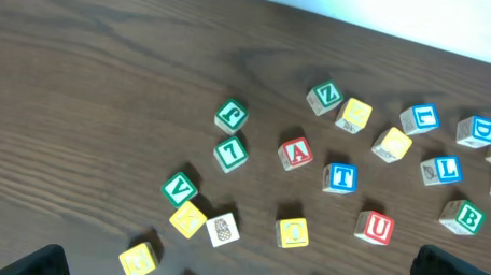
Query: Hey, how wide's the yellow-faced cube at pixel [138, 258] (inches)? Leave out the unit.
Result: 1.4
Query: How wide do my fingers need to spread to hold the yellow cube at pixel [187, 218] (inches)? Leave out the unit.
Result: 1.2
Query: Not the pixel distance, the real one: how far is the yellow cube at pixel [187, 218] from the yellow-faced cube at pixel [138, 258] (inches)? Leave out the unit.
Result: 2.6
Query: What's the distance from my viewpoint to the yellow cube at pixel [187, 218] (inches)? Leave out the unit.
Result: 15.0
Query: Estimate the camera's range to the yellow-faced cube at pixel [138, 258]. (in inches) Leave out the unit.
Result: 14.5
